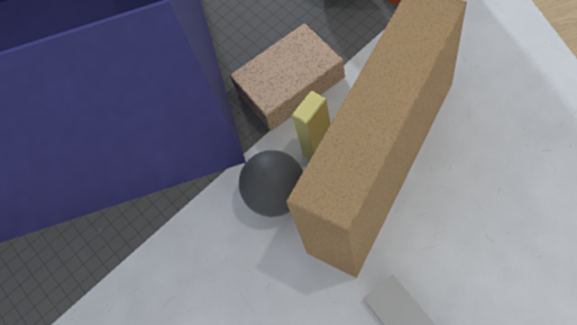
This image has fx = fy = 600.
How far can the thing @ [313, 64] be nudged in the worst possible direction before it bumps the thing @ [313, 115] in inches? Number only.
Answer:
1.0
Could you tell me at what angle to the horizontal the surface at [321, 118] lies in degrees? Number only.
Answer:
90
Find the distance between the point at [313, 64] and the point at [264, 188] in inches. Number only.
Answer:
4.1
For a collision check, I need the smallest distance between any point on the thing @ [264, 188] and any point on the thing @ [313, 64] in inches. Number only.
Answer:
1.1
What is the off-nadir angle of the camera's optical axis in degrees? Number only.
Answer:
27
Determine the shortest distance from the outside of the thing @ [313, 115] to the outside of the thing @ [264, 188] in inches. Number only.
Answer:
0.5
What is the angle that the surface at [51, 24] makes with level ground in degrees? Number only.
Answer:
0
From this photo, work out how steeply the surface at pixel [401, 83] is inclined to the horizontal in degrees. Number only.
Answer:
0
